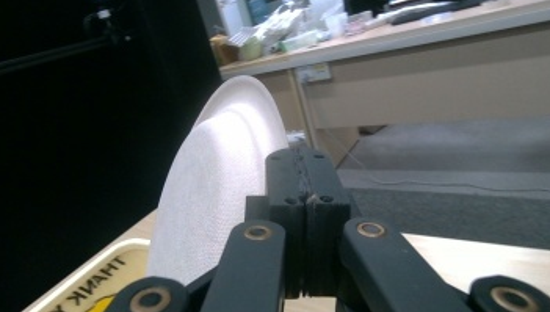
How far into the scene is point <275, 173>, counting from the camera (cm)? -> 9.5 centimeters
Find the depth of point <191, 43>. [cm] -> 150.8 centimeters
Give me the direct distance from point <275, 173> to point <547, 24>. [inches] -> 57.6 inches
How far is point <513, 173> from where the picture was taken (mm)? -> 1544 millimeters
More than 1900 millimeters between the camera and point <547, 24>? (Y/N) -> N
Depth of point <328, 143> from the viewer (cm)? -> 194.7 centimeters
